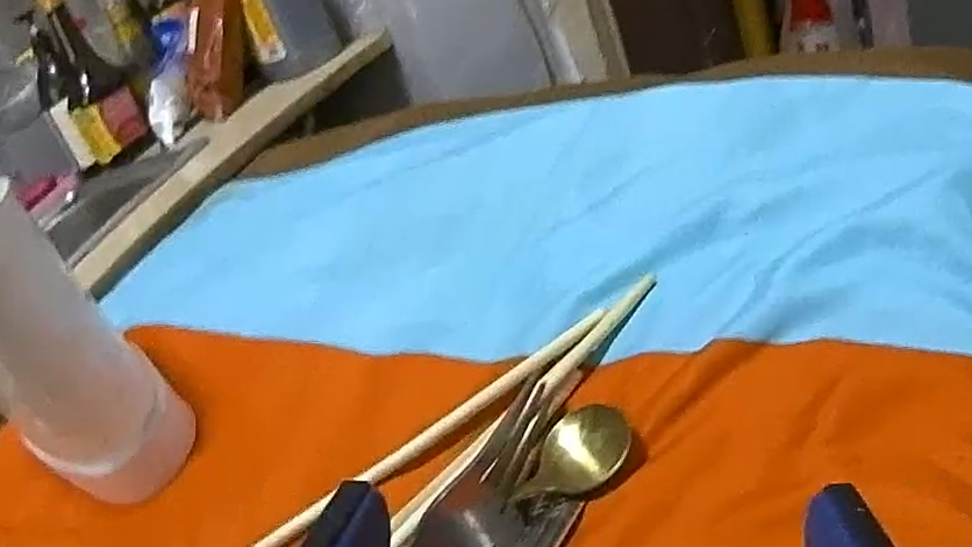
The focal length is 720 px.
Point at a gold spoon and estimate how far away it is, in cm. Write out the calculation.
Position in the image: (585, 446)
Opposite edges: (562, 496), (609, 406)
Size in pixels = sqrt((609 - 562)**2 + (496 - 406)**2) = 102 px
True size ~ 2.9 cm
Distance from the camera = focal length * true size / size in pixels = 720 * 2.9 / 102 = 20.5 cm
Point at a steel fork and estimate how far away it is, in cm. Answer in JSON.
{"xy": [456, 531], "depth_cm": 19.3}
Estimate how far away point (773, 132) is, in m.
0.28
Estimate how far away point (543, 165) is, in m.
0.32
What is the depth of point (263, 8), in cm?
70.2
